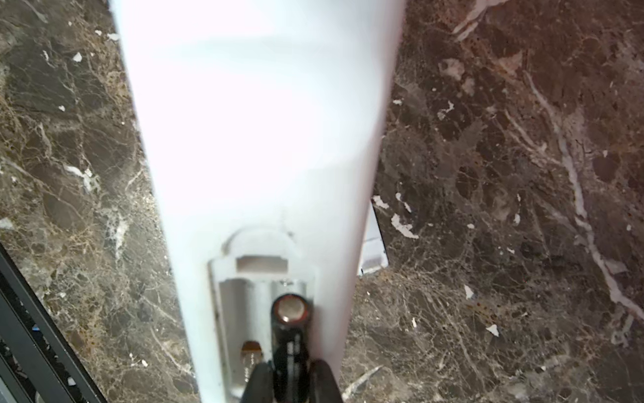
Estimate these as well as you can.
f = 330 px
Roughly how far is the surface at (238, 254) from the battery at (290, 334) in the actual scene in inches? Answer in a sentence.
distance from the surface at (238, 254) to the battery at (290, 334) is roughly 0.9 inches
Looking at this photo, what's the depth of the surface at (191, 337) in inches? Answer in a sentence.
The camera is separated from the surface at (191, 337) by 3.6 inches.
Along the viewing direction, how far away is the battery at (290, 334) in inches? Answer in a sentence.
The battery at (290, 334) is at a depth of 3.2 inches.
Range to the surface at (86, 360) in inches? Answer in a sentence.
Relative to the camera, the surface at (86, 360) sits at a depth of 9.3 inches.
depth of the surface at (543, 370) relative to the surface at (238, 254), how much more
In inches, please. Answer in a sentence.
Compared with the surface at (238, 254), the surface at (543, 370) is farther from the lens by 6.4 inches.
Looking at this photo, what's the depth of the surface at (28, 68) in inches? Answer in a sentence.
The range from the camera to the surface at (28, 68) is 8.8 inches.
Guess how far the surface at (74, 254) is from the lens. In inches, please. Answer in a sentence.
The distance from the camera to the surface at (74, 254) is 9.1 inches.
